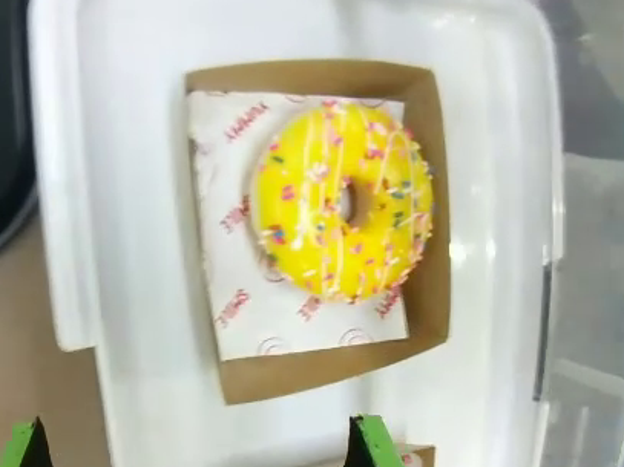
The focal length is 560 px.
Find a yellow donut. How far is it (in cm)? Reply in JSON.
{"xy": [336, 149], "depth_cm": 23.5}
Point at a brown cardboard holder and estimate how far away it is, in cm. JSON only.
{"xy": [249, 378], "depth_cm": 25.0}
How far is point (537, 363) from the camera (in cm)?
33.7
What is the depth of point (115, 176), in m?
0.23
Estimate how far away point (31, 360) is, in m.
0.24
